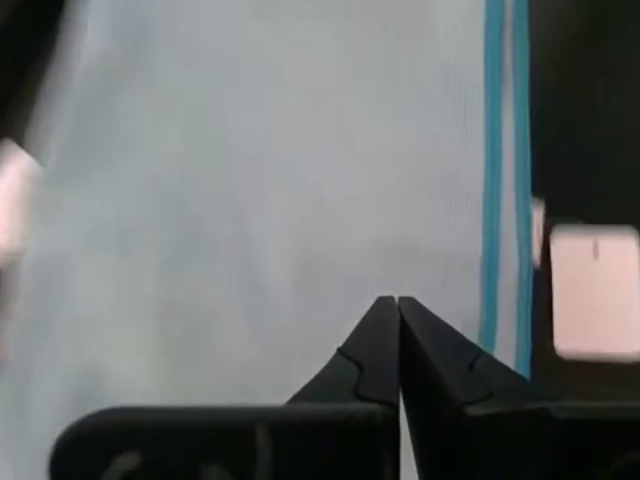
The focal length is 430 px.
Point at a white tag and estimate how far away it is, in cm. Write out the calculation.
Location: (596, 252)
Edges: (595, 225), (601, 360)
Span in pixels = sqrt((601 - 595)^2 + (360 - 225)^2) = 135 px
True span ≈ 5.7 cm
Distance from the camera = focal length * true span / span in pixels = 430 * 5.7 / 135 = 18.2 cm
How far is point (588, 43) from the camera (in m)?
0.206
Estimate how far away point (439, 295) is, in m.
0.185
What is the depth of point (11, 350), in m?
0.199
